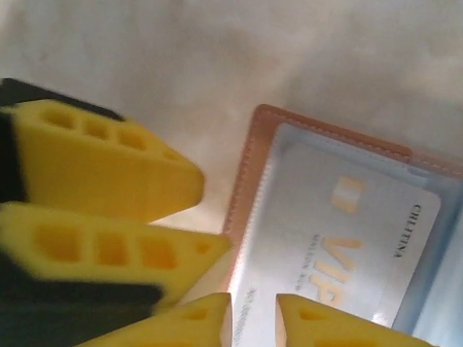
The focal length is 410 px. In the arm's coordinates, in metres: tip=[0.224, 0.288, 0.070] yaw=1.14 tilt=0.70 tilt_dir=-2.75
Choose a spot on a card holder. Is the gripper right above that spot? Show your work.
Card holder: at (356, 222)
Going straight down, the gripper lands at: (332, 266)
Gap right in the image ≈ 0.008 m
Gap up in the image ≈ 0.016 m
Image right, in the arm's axes = (cos(yaw), sin(yaw)) = (cos(1.14), sin(1.14)) = (0.418, 0.909)
Image up, in the arm's axes = (-sin(yaw), cos(yaw)) = (-0.909, 0.418)
Move = gap right * image right + gap up * image up = 0.008 * (0.418, 0.909) + 0.016 * (-0.909, 0.418) = (-0.011, 0.014) m
New position = tip + move = (0.224, 0.288) + (-0.011, 0.014) = (0.213, 0.302) m
Length of the move = sqrt((-0.011)^2 + 0.014^2) = 0.018 m
Lined up (within 0.02 m)? 0.018 < 0.02, so yes
